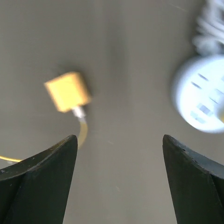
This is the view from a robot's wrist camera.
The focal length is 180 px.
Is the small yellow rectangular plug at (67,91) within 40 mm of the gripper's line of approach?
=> No
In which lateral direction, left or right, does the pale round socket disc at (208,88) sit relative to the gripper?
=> right
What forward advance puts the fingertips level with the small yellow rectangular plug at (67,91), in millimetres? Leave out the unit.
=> 94
